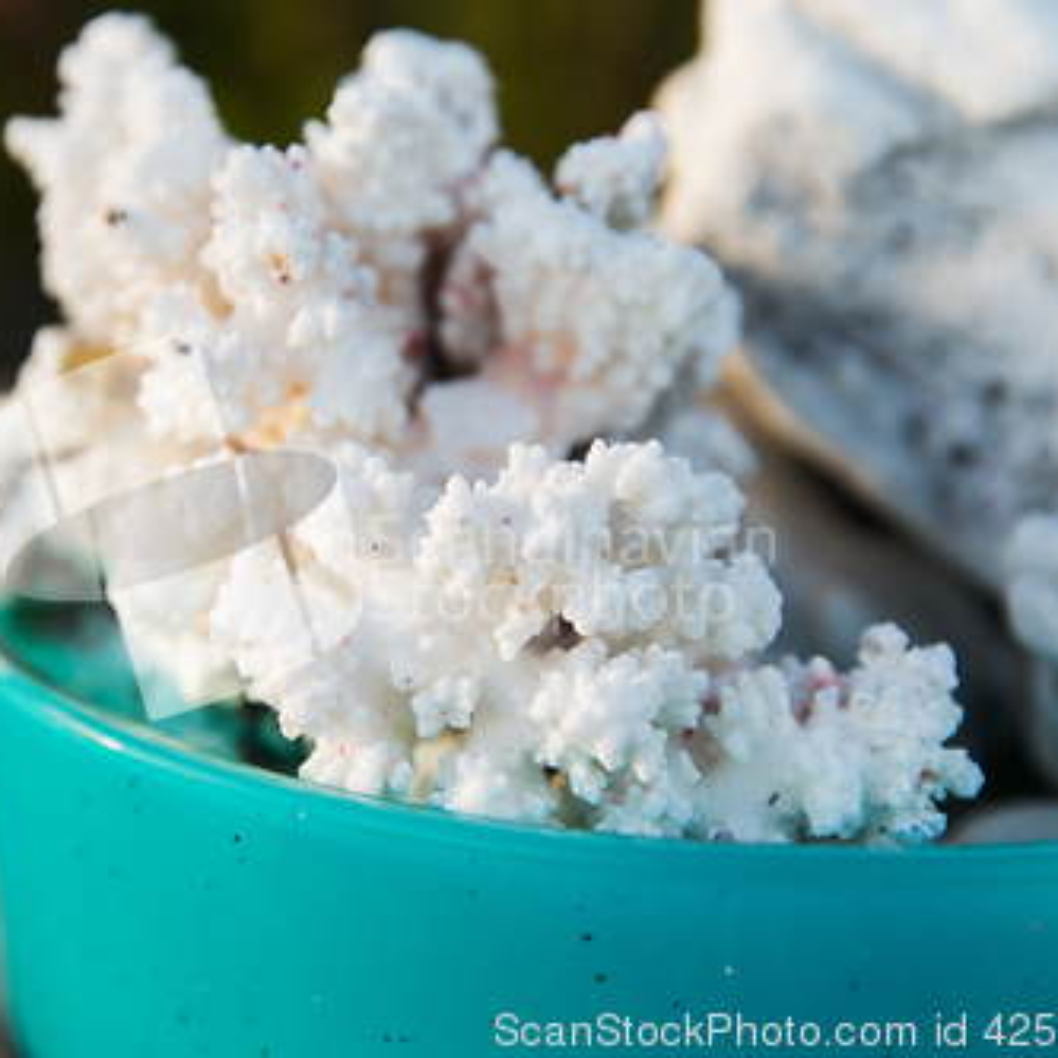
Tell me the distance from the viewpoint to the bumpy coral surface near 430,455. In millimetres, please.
Maybe 157mm.
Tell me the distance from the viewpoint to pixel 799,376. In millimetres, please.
Maybe 180mm.
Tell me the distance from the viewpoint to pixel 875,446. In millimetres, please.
Maybe 179mm.
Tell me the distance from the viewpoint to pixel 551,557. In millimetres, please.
Maybe 137mm.
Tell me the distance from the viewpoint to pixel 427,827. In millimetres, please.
Maybe 138mm.
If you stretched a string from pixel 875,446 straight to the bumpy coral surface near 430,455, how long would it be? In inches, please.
1.8in
